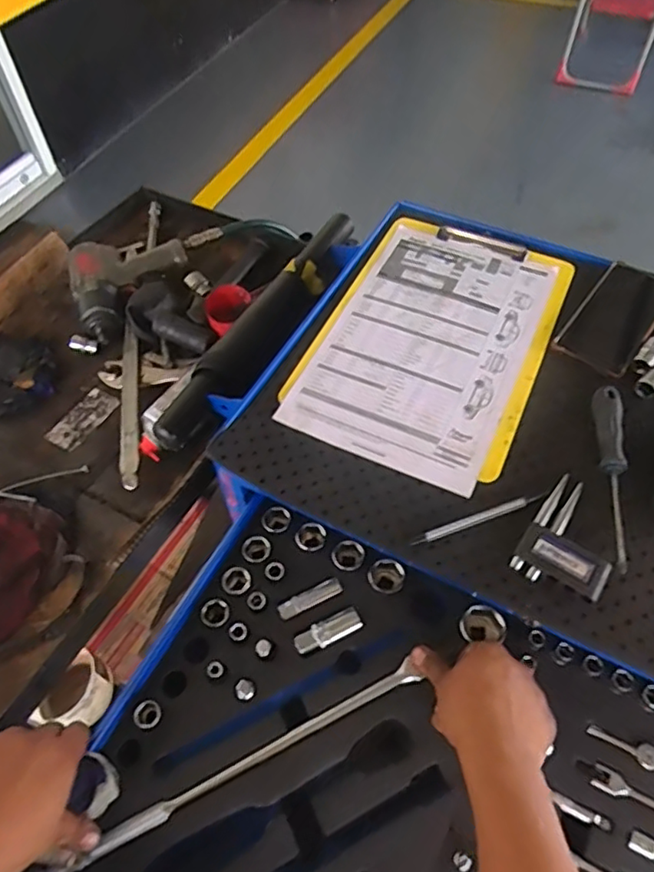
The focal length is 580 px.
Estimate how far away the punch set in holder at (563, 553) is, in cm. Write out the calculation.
Edges: (582, 483), (524, 577)
Actual size parallel to the image plane ≈ 9.7 cm
Apparent size = √((582 - 524)² + (577 - 483)²) = 110 px
Depth = focal length × actual size / apparent size = 580 × 9.7 / 110 = 51.1 cm
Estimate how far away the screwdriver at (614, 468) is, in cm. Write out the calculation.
Edges: (606, 386), (619, 574)
Actual size parallel to the image plane ≈ 17.6 cm
Apparent size = √((619 - 606)² + (574 - 386)²) = 188 px
Depth = focal length × actual size / apparent size = 580 × 17.6 / 188 = 54.3 cm
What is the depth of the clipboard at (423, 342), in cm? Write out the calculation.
Edges: (465, 231), (379, 464)
Actual size parallel to the image plane ≈ 28.2 cm
Apparent size = √((465 - 379)² + (464 - 231)²) = 248 px
Depth = focal length × actual size / apparent size = 580 × 28.2 / 248 = 66.0 cm
